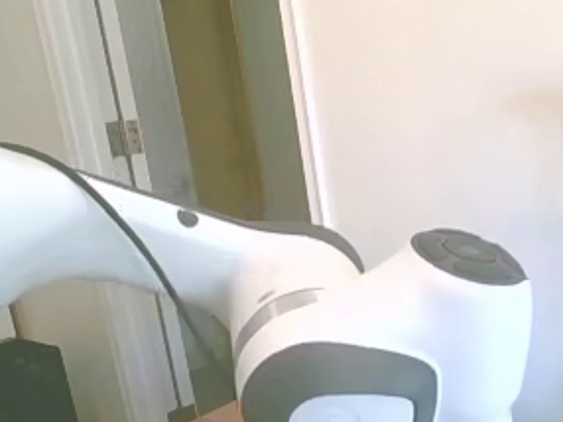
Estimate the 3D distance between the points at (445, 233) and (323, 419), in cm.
12.9
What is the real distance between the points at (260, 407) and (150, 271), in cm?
12.9
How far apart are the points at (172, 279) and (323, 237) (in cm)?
10.3
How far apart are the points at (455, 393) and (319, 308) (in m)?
0.092
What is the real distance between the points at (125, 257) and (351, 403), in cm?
17.2
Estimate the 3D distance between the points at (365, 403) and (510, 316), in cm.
9.4
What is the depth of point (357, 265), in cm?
52.6
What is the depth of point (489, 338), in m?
0.431
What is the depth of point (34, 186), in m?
0.393
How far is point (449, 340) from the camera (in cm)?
42.8
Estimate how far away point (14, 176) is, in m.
0.380
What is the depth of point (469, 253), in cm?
43.6
